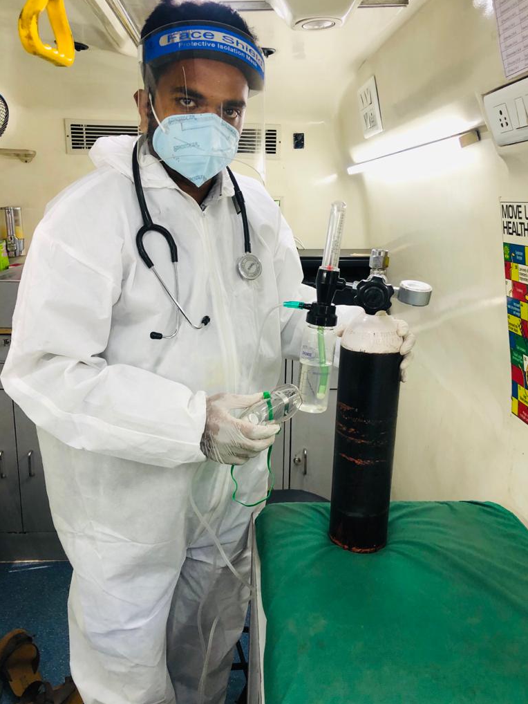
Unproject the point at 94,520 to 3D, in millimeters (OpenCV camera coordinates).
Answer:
(-411, 407, 1312)

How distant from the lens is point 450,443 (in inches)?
73.4

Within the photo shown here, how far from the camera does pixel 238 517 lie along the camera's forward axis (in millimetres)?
1581

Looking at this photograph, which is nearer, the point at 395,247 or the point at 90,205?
the point at 90,205

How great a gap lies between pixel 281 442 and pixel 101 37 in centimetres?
194

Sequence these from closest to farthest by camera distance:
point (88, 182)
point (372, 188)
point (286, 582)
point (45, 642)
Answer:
1. point (286, 582)
2. point (88, 182)
3. point (45, 642)
4. point (372, 188)

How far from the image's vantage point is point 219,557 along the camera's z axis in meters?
1.56

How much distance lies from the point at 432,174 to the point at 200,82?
0.99m

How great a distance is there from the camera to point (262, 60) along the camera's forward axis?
4.51 feet

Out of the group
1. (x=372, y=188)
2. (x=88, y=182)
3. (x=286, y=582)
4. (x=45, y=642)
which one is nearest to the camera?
(x=286, y=582)

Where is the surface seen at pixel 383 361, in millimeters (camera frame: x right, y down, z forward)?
(235, 18, 1062)

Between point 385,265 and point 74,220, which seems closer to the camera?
point 74,220

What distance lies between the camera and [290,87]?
255cm

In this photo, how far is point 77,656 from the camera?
1471mm

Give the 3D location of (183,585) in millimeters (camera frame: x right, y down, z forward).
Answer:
(-235, 682, 1585)

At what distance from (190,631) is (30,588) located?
4.35 feet

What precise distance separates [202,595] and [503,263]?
1.26m

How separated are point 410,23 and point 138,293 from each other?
1.35 m

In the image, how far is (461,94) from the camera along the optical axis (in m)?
1.54

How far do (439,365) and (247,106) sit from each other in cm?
111

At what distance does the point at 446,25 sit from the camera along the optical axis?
1.58 meters

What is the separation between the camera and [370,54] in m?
2.17

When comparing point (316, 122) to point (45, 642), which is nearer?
point (45, 642)
